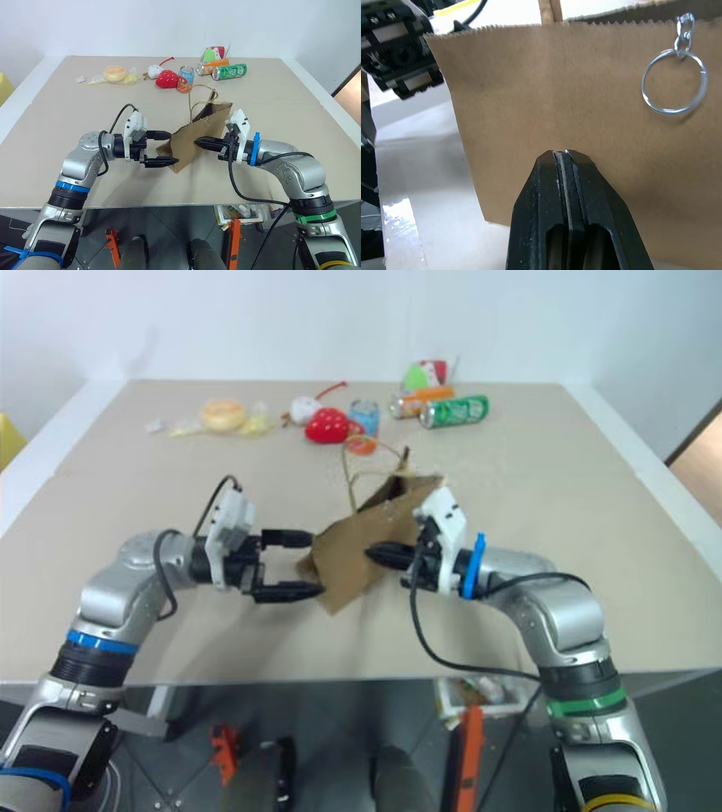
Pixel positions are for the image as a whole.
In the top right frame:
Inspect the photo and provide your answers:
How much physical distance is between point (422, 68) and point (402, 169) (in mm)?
131

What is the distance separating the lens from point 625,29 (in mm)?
79

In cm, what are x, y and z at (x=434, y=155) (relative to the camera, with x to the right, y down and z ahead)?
(-11.2, 2.3, 23.9)

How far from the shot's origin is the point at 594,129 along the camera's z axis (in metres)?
0.094

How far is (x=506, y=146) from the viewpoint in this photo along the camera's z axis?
0.399 feet

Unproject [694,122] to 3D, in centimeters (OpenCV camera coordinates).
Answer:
(5.4, -0.4, 7.6)

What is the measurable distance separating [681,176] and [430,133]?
0.862ft

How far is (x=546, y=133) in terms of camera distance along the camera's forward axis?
0.107 metres

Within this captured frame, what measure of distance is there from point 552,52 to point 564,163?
0.051 m

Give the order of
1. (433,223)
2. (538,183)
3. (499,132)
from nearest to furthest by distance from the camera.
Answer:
(538,183), (499,132), (433,223)

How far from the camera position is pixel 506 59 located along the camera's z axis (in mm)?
103

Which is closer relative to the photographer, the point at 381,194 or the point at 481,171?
the point at 481,171

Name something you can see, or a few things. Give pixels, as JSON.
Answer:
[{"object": "silver key ring", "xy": [673, 84]}]

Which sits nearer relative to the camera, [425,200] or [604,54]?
[604,54]

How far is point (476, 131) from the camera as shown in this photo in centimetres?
12.4

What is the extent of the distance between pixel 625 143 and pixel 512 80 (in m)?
0.056

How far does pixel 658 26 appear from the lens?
75 mm

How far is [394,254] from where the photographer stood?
17.0cm
